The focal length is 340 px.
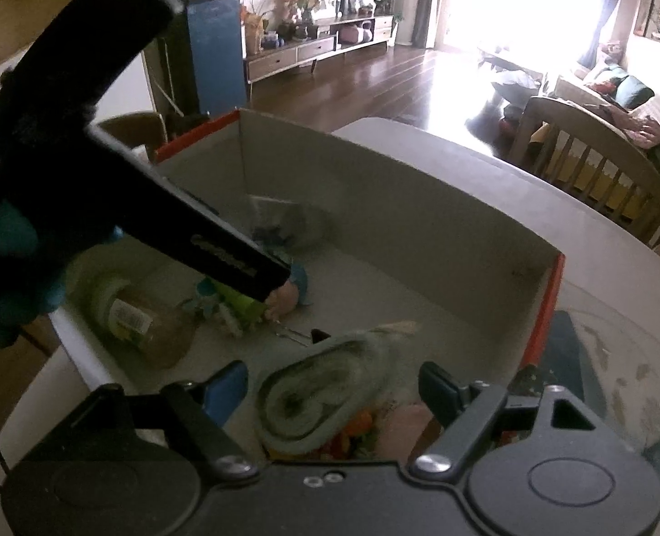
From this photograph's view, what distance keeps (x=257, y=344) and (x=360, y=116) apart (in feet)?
7.222

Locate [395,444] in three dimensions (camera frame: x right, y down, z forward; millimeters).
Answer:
(31, 84, 145)

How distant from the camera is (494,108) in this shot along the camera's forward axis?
94.81 inches

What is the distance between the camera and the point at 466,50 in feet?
11.674

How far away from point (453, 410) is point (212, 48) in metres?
2.165

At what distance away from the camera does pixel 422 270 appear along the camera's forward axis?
0.250 metres

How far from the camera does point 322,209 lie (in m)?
0.280

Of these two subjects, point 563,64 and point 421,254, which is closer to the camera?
point 421,254

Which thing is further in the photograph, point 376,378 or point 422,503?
point 376,378

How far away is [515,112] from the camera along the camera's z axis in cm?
188.9

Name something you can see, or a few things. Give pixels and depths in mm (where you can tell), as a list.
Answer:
- jar [142, 318]: 198 mm
- patterned plate [638, 378]

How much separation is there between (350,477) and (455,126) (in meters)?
2.499

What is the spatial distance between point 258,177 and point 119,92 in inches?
63.67

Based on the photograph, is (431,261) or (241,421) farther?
(431,261)

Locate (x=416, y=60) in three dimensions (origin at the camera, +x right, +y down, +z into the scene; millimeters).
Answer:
(945, -2334, 3206)

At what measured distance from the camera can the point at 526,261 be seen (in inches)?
7.31

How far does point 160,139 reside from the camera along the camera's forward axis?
530mm

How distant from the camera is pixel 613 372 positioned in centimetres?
22.2
